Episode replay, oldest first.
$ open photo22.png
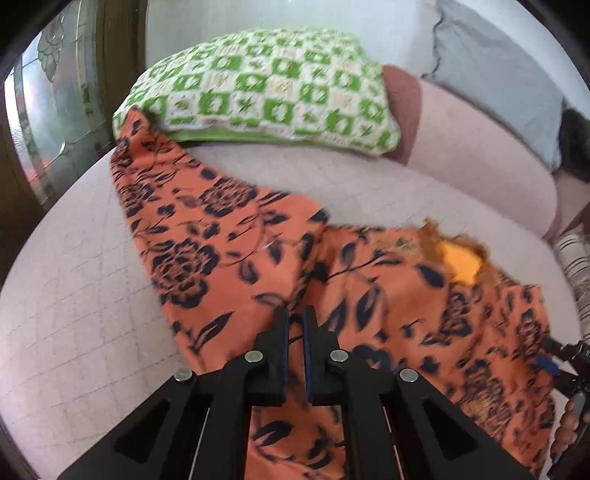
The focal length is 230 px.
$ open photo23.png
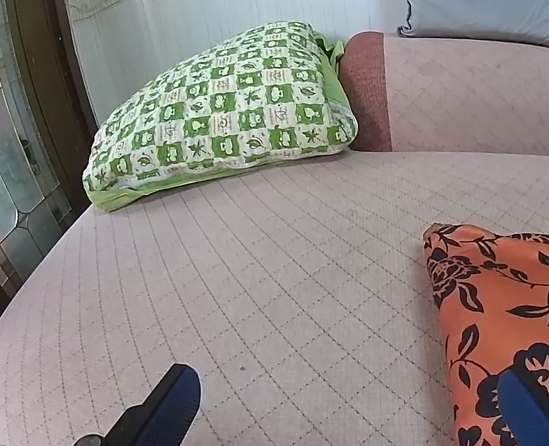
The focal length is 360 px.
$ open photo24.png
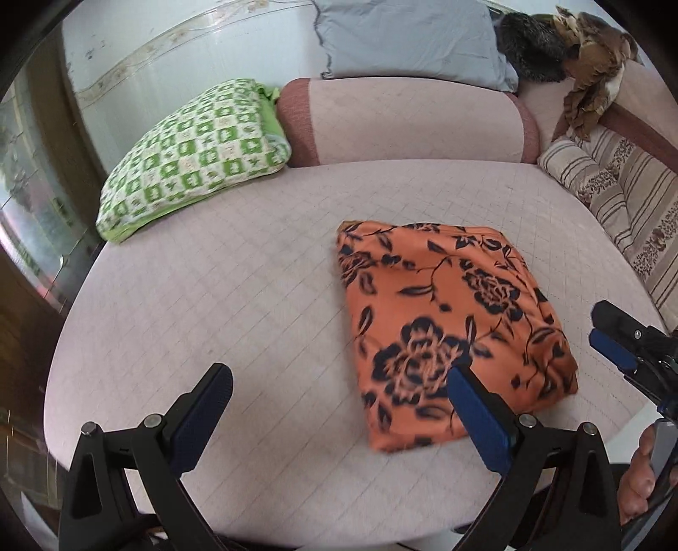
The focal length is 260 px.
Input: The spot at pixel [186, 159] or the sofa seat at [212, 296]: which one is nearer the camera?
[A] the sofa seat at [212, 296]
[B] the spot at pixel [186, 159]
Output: [A]
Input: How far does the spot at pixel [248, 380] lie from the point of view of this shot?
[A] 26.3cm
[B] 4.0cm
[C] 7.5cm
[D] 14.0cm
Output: [A]
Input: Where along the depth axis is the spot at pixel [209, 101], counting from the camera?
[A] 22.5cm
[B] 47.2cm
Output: [B]
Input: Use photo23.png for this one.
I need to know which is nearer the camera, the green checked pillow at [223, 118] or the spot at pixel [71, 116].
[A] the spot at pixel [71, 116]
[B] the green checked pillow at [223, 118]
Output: [B]
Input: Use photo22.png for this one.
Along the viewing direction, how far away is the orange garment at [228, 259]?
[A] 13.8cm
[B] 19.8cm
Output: [B]
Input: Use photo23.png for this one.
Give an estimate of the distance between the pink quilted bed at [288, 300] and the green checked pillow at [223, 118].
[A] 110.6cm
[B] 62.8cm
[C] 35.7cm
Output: [C]
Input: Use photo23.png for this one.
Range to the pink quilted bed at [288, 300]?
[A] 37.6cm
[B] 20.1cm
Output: [A]
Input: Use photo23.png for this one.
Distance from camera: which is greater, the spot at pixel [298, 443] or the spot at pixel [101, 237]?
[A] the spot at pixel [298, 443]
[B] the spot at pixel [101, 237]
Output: [B]
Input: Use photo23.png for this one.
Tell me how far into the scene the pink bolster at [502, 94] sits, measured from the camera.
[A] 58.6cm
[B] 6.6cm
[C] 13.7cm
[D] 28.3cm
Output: [A]
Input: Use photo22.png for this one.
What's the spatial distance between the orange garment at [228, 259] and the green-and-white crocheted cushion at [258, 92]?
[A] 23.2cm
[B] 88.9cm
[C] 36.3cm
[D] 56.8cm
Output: [A]
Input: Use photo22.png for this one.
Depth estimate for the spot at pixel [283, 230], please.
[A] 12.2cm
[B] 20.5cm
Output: [B]
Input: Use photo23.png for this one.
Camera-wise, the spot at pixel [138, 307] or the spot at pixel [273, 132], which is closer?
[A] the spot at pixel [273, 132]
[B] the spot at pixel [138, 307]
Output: [B]
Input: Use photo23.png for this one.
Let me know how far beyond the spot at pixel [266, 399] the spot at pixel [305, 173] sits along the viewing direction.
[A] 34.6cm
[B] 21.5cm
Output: [A]
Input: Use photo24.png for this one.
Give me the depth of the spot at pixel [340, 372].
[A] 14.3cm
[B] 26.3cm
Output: [B]
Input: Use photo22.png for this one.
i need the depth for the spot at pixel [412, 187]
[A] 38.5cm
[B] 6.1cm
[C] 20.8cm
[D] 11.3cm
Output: [A]
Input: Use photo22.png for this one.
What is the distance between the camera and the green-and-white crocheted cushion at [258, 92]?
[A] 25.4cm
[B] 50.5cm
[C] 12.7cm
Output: [A]
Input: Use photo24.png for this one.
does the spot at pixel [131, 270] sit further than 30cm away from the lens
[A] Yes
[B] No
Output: [A]
